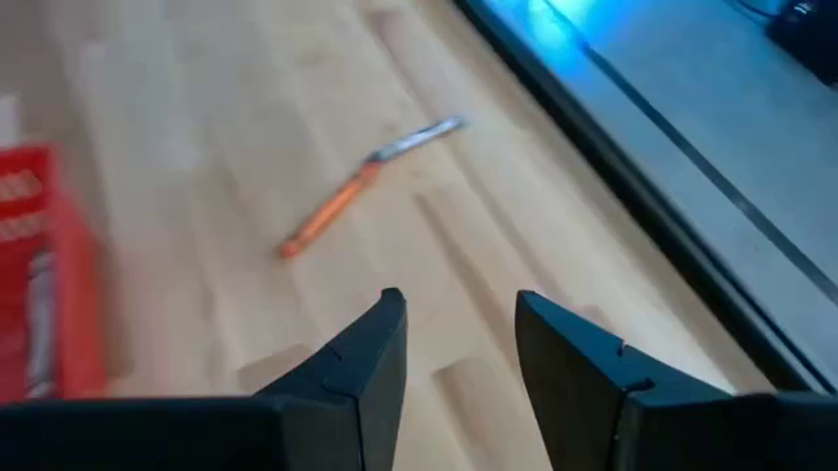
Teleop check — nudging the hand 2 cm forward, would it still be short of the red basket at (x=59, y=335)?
Yes.

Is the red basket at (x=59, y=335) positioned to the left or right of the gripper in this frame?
Left.

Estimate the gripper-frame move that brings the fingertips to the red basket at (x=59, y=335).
Left: 15.9 cm, down: 4.1 cm and forward: 4.7 cm.

